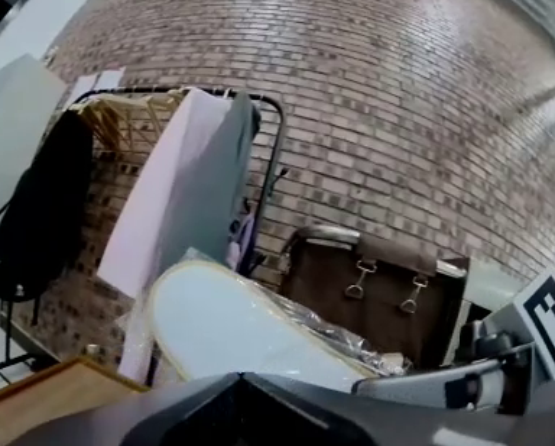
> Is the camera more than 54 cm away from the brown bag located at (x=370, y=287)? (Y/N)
N
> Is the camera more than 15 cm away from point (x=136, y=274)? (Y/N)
Y
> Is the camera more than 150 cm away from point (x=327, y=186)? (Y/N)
N
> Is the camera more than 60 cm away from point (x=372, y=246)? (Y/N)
N
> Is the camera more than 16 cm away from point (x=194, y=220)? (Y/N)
Y
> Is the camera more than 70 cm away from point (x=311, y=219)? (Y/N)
Y
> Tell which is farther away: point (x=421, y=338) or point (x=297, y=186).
point (x=297, y=186)
